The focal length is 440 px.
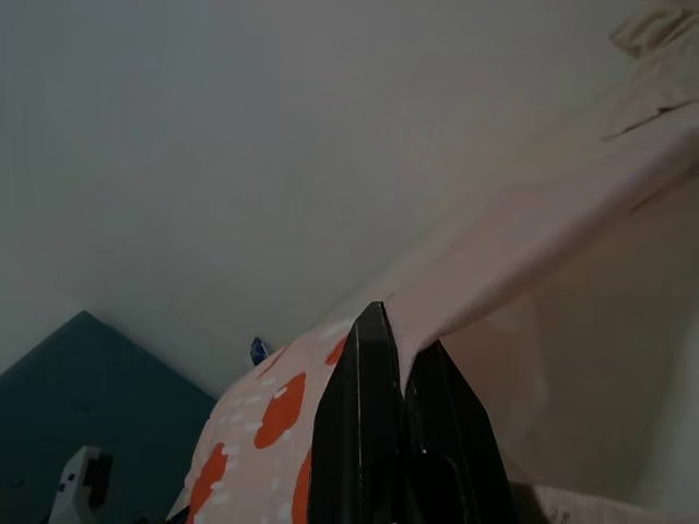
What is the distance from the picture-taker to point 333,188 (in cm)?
91.8

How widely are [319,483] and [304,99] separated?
871 millimetres

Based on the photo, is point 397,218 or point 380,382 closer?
point 380,382

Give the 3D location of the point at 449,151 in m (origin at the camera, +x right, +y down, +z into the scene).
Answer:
(0.187, -0.207, 0.862)

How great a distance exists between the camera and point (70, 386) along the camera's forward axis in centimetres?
98.3

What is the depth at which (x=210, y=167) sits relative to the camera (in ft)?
3.07

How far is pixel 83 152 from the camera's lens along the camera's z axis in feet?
3.16

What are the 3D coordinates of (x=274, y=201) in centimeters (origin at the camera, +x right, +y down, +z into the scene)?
(-16.5, -12.1, 94.7)

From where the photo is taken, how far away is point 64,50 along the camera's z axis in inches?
34.59

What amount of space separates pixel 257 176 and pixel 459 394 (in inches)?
35.64

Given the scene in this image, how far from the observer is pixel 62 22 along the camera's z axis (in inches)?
33.80

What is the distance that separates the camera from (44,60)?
2.925 ft

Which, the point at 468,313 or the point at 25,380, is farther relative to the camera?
the point at 25,380

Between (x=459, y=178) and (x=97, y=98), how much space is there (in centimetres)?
75.2

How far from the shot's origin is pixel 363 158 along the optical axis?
889 millimetres

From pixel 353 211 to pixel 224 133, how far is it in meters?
0.31

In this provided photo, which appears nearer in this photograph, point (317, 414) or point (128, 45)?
point (317, 414)

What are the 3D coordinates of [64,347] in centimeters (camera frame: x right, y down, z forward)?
(-66.4, 20.5, 102.4)

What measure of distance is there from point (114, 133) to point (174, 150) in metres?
0.13

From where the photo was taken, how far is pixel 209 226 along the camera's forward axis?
99.7 cm

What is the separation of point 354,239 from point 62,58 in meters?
0.69
